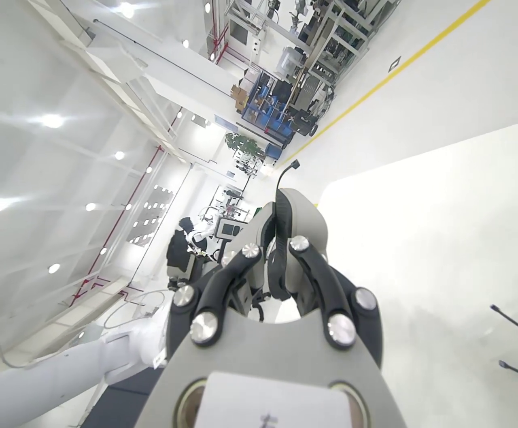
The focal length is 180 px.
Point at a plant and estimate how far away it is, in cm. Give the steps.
Position in the image: (236, 142)
Edge pixels: (225, 138), (262, 150)
Span in pixels = √((262 - 225)² + (150 - 138)²) = 39 px
Actual span ≈ 136.9 cm
Depth = focal length × actual span / span in pixels = 180 × 136.9 / 39 = 631.8 cm
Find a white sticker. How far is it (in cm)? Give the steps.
Position in the image: (234, 400)
Edge pixels: (202, 400), (348, 400)
Span in pixels = 348 - 202 = 146 px
Actual span ≈ 3.6 cm
Depth = focal length × actual span / span in pixels = 180 × 3.6 / 146 = 4.4 cm
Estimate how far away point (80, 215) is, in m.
4.750
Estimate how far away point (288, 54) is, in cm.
373.4
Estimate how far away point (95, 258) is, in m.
5.830
